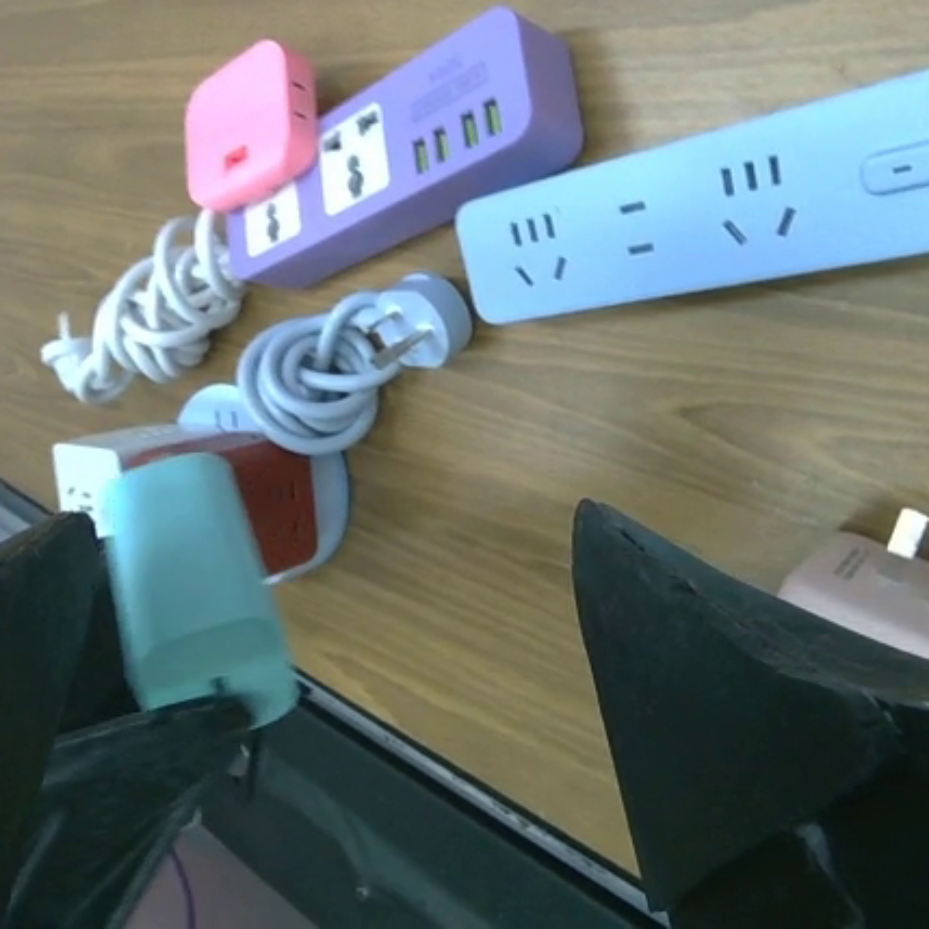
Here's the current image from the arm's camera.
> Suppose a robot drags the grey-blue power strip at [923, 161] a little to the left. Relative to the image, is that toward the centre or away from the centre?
Toward the centre
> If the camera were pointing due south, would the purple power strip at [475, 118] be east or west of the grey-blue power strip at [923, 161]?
East
